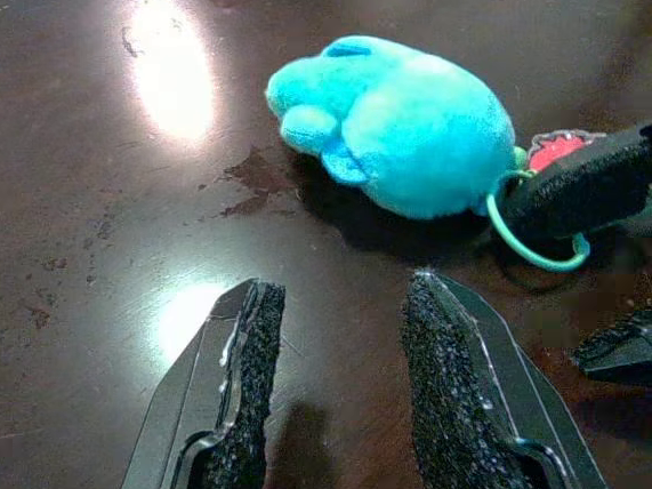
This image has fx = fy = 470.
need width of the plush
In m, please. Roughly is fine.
0.06 metres or so.
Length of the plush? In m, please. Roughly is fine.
0.09 metres end to end.
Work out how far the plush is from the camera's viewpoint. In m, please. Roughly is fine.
I'd say 0.16 metres.
